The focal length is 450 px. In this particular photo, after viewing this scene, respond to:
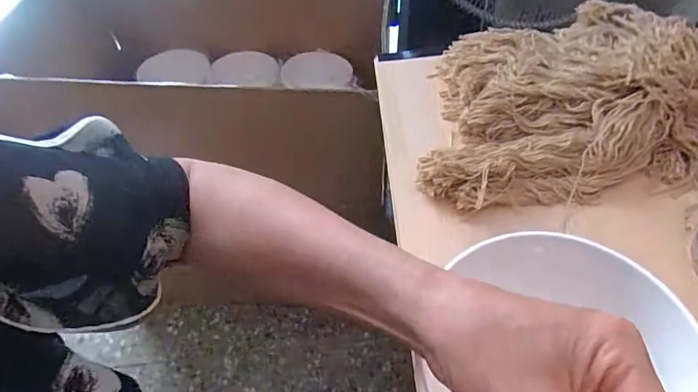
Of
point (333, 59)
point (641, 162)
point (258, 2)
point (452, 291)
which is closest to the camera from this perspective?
point (452, 291)

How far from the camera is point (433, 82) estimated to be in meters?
0.64

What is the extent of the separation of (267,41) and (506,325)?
3.455 feet

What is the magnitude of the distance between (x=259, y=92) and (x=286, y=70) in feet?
1.59

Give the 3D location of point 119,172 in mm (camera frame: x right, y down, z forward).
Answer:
(-146, -15, 293)

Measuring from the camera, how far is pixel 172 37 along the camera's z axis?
115.3 centimetres

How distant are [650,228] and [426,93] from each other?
0.32 meters

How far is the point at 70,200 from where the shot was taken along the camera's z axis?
0.26 m

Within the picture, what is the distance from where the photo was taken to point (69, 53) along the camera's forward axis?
3.844 ft

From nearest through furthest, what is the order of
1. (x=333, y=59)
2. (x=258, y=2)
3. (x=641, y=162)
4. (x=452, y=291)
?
1. (x=452, y=291)
2. (x=641, y=162)
3. (x=258, y=2)
4. (x=333, y=59)

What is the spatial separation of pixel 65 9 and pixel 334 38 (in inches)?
26.52

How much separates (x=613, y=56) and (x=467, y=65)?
169 mm

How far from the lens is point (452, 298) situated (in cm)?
21.4

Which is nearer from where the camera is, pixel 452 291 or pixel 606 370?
pixel 606 370

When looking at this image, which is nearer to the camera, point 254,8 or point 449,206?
point 449,206

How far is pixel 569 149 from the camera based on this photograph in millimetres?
483

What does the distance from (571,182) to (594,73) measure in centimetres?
13.6

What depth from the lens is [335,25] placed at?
1017mm

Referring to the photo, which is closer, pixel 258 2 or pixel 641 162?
pixel 641 162

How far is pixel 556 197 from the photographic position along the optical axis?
47.6 cm

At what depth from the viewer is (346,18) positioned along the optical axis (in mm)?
1015

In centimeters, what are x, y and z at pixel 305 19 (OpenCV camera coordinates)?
(-9.6, -39.4, 100.2)

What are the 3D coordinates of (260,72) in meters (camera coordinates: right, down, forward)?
(-0.231, -0.326, 1.192)
